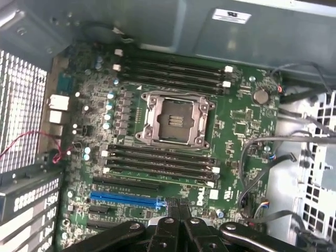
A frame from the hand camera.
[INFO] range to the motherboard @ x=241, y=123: 29.4 centimetres
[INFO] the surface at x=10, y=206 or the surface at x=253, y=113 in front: the surface at x=10, y=206
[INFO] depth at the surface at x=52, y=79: 26.1 centimetres
